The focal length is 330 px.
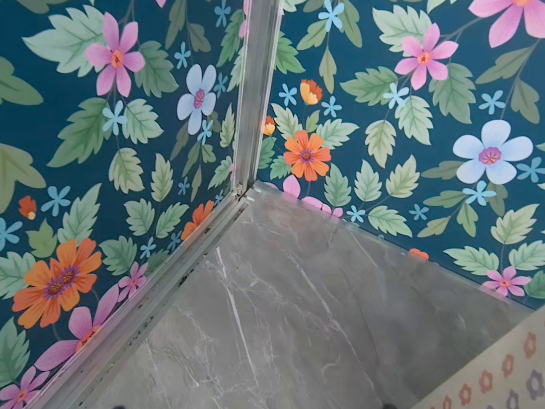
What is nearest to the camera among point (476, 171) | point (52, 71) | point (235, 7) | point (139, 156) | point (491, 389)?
point (491, 389)

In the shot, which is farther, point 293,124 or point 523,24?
point 293,124

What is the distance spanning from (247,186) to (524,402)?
1.772ft

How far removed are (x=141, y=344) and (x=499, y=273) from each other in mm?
548

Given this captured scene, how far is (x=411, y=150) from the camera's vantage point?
515mm

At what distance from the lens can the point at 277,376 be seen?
0.381 metres

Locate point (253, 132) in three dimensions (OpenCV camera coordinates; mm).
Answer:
(-37, -116, 598)

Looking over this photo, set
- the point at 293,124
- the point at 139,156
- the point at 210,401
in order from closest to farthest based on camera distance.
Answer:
the point at 210,401
the point at 139,156
the point at 293,124

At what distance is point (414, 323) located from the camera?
0.470m

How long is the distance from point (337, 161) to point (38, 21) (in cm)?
43.7

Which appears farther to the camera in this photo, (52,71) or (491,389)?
(52,71)

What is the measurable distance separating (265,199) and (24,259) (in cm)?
38.2

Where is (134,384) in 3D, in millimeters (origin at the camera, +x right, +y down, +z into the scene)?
(-153, 186, 347)

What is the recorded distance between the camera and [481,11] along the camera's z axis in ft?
1.333

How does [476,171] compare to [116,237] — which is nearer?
[116,237]

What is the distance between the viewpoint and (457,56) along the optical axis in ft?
1.431

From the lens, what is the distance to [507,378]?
195mm

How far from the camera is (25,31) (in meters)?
0.236

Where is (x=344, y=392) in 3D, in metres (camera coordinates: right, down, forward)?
(0.084, 0.209, 0.382)

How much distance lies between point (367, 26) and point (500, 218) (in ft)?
1.052

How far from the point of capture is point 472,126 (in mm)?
468

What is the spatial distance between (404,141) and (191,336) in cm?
39.7

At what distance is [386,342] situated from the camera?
0.440 meters
